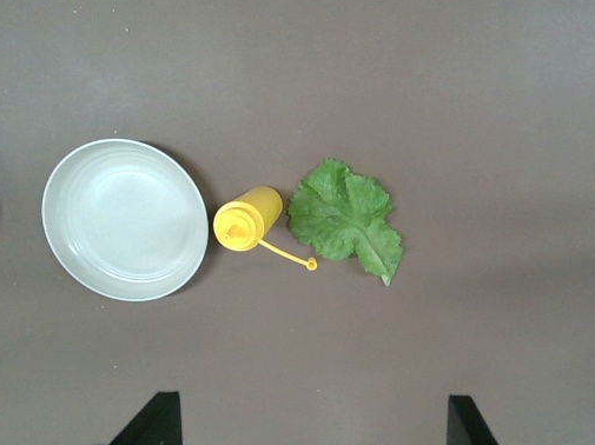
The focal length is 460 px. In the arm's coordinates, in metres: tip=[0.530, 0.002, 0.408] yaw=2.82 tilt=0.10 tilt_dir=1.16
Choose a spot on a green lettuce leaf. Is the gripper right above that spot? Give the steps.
Green lettuce leaf: pixel (338, 207)
Going straight down, the gripper lands at: (338, 218)
Error right in the image ≈ 0.001 m
Error up in the image ≈ 0.014 m
Image right, in the arm's axes = (cos(yaw), sin(yaw)) = (cos(2.82), sin(2.82)) = (-0.949, 0.316)
Image up, in the arm's axes = (-sin(yaw), cos(yaw)) = (-0.316, -0.949)
Move = error right × image right + error up × image up = 0.001 × (-0.949, 0.316) + 0.014 × (-0.316, -0.949) = (-0.005, -0.013) m
Goal = tip + move = (0.530, 0.002) + (-0.005, -0.013) = (0.525, -0.011) m
Length of the move = √((-0.005)² + (-0.013)²) = 0.014 m
Lined up (within 0.02 m)? 0.014 < 0.02, so yes
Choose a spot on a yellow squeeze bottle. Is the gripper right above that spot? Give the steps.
Yellow squeeze bottle: pixel (242, 225)
Going straight down, the gripper lands at: (338, 218)
Error right in the image ≈ -0.083 m
Error up in the image ≈ 0.020 m
Image right, in the arm's axes = (cos(yaw), sin(yaw)) = (cos(2.82), sin(2.82)) = (-0.949, 0.316)
Image up, in the arm's axes = (-sin(yaw), cos(yaw)) = (-0.316, -0.949)
Move = error right × image right + error up × image up = -0.083 × (-0.949, 0.316) + 0.020 × (-0.316, -0.949) = (0.072, -0.045) m
Goal = tip + move = (0.530, 0.002) + (0.072, -0.045) = (0.602, -0.043) m
Length of the move = √(0.072² + (-0.045)²) = 0.085 m
Lined up (within 0.02 m)? 0.085 ≥ 0.02, so no
